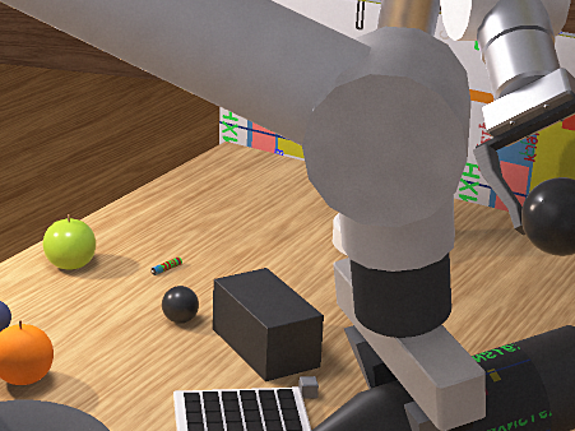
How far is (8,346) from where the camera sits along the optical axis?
4.098 feet

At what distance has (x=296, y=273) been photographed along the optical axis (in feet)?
5.06

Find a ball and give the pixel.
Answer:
(561, 217)

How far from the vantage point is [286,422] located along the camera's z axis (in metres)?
1.21

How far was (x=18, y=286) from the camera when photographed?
4.848 feet

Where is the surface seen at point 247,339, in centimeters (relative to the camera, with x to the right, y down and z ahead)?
(-4.2, 13.3, 132.7)

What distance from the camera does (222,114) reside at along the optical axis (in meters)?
1.94

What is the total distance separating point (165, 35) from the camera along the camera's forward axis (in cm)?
60.7

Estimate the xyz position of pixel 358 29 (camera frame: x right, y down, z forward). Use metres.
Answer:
(0.101, -0.264, 1.765)

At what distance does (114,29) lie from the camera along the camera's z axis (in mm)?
614

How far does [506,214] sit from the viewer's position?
173.5 cm
